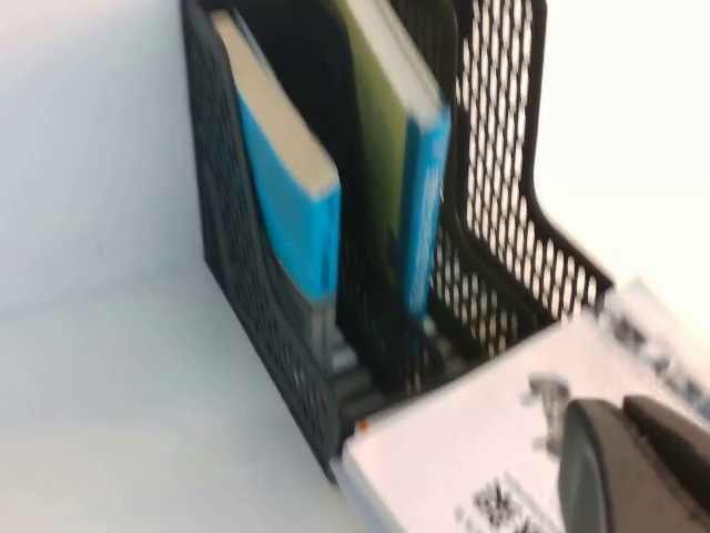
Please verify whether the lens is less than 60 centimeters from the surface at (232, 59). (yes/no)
yes
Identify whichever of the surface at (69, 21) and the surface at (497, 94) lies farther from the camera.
the surface at (497, 94)
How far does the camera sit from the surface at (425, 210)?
43.6 centimeters
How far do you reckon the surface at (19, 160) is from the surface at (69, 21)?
11.6 centimeters
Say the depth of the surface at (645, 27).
78.0 centimeters
